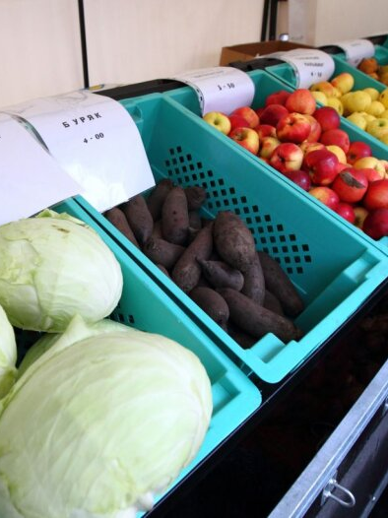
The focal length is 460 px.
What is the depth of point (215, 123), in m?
1.59
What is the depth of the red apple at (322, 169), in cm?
155.2
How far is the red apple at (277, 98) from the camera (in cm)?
181.9
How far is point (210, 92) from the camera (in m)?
1.70
